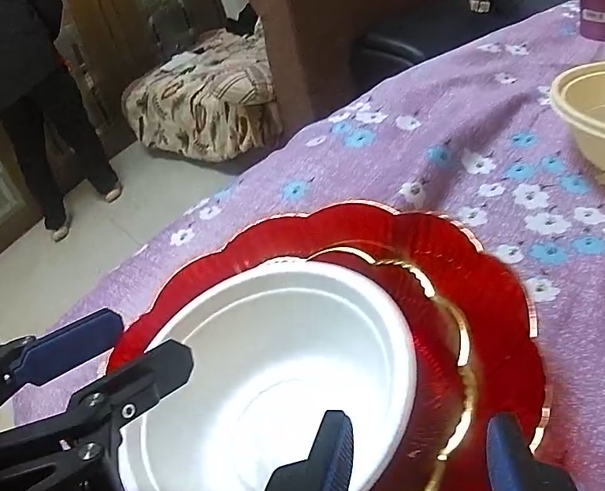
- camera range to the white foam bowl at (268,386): 23.1 cm
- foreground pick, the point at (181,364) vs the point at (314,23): the point at (181,364)
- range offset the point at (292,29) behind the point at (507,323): 111.3 cm
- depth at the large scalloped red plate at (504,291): 17.6 cm
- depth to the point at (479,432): 15.0 cm
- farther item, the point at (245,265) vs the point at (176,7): the point at (176,7)
